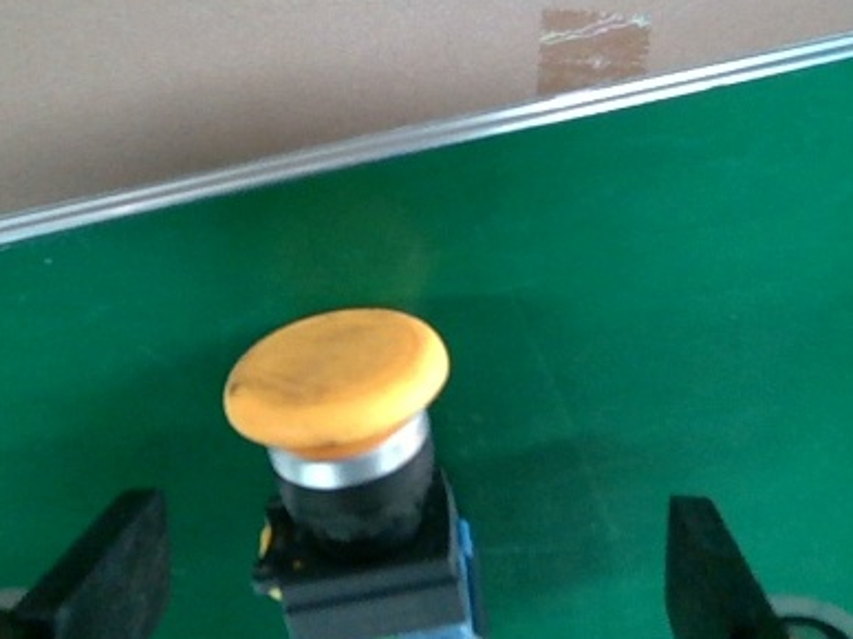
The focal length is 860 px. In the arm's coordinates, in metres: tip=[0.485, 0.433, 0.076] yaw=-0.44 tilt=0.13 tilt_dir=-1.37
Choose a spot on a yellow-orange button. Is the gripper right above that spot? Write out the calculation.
Yellow-orange button: at (349, 503)
Where the gripper would land: (425, 518)
Offset right in the picture ≈ -0.013 m
Offset up in the picture ≈ 0.017 m
Picture right, in the arm's axes = (cos(yaw), sin(yaw)) = (cos(-0.44), sin(-0.44)) = (0.905, -0.426)
Picture up, in the arm's axes = (-sin(yaw), cos(yaw)) = (0.426, 0.905)
Move = offset right × picture right + offset up × picture up = -0.013 × (0.905, -0.426) + 0.017 × (0.426, 0.905) = (-0.005, 0.021) m
New position = tip + move = (0.485, 0.433) + (-0.005, 0.021) = (0.480, 0.454) m
Distance to move = √((-0.005)² + 0.021²) = 0.022 m
Lined up (within 0.02 m)? 0.022 ≥ 0.02, so no
